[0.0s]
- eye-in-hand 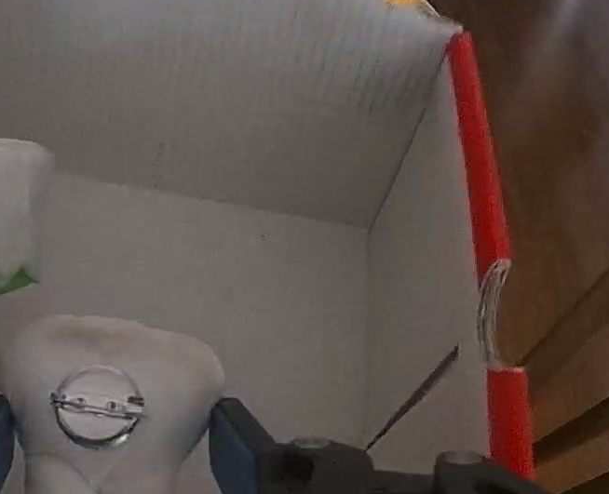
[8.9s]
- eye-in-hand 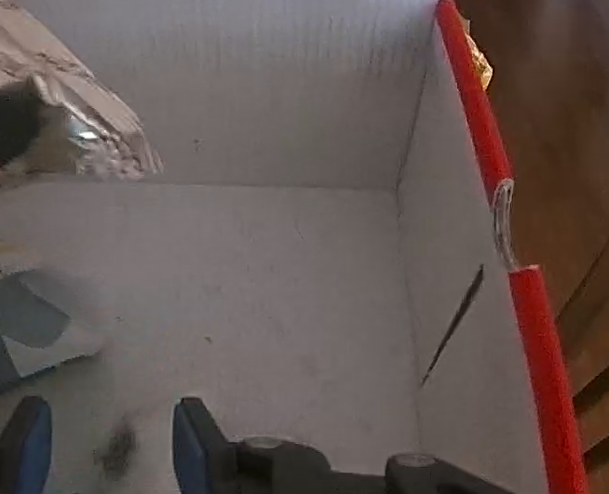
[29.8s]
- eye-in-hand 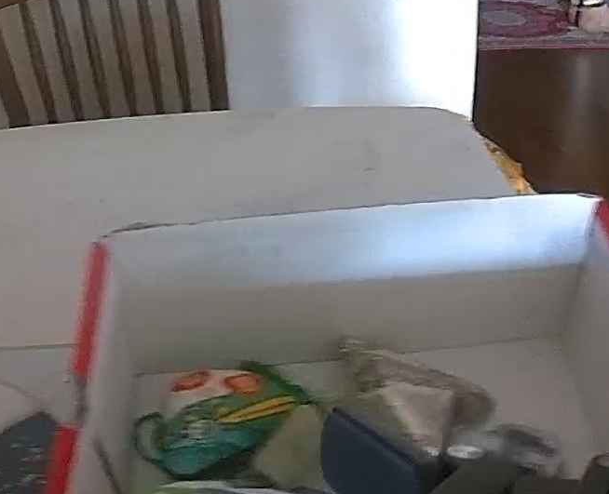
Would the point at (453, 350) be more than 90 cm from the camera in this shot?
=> Nope.
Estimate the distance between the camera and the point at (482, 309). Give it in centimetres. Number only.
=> 41
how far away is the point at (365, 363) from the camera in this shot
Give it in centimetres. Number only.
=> 37
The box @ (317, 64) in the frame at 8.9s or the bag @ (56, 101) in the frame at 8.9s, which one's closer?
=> bag
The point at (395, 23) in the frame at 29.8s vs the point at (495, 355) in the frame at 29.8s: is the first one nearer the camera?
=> Nope.
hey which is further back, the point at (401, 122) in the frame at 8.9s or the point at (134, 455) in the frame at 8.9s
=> point at (401, 122) in the frame at 8.9s
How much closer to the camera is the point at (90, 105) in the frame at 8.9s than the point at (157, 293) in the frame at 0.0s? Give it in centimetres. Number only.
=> 9
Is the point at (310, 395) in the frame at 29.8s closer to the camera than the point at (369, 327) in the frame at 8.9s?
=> Nope.
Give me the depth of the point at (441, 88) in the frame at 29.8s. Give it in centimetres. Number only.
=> 144
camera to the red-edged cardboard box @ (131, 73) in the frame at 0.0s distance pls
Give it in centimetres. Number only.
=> 24
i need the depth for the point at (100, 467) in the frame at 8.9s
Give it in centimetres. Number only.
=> 23
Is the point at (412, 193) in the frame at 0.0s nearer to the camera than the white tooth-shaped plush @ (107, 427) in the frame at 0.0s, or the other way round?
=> white tooth-shaped plush @ (107, 427) in the frame at 0.0s
